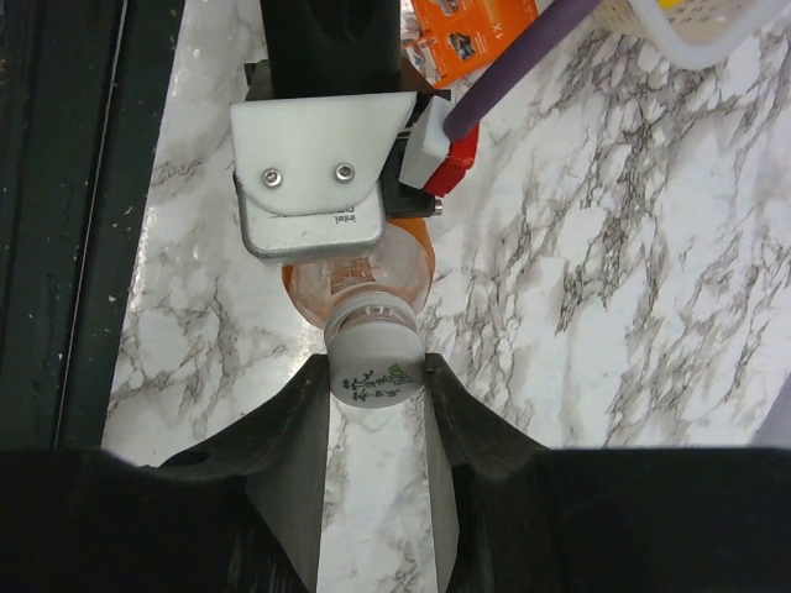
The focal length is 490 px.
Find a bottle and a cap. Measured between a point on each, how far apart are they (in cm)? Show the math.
Bottle: pixel (363, 299), depth ≈ 15.5 cm
Cap: pixel (377, 355), depth ≈ 13.8 cm
Gap across the image ≈ 1.7 cm
Depth gap = 15.5 - 13.8 = 1.7 cm
Distance = √(gap across the image² + depth gap²) = √(1.7² + 1.7²) = 2.4 cm
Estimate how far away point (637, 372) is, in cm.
51.5
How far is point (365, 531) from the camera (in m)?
0.495
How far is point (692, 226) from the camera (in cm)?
47.6
